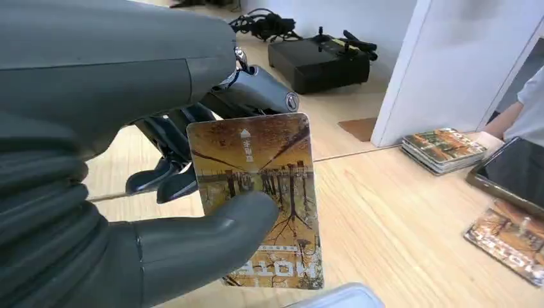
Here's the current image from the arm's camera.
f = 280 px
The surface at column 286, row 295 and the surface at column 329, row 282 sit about 27 mm from each other.
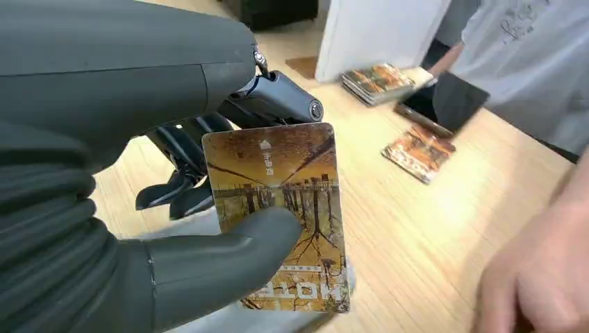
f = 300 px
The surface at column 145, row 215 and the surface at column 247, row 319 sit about 95 mm from each other.
